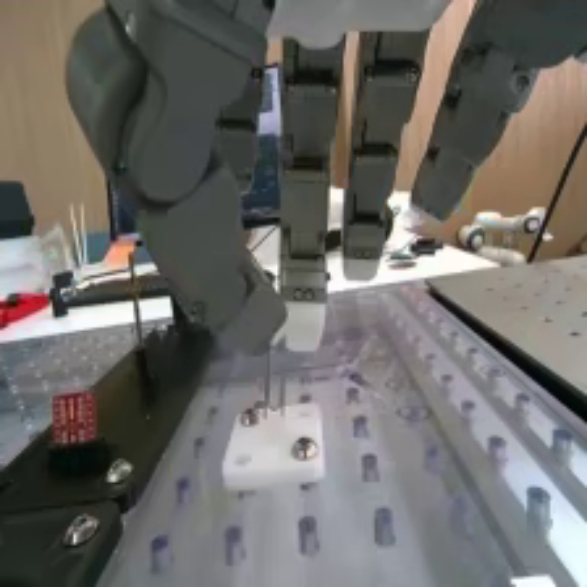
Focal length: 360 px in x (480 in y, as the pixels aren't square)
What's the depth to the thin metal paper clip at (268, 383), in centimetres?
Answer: 20.2 centimetres, roughly.
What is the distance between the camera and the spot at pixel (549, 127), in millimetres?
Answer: It's 2489 millimetres away.
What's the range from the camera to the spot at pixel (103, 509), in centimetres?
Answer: Depth: 12.4 centimetres.
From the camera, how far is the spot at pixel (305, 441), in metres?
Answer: Maybe 0.139 metres.
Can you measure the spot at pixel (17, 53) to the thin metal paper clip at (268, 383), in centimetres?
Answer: It's about 327.4 centimetres.
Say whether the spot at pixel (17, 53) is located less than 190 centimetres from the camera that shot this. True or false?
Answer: False
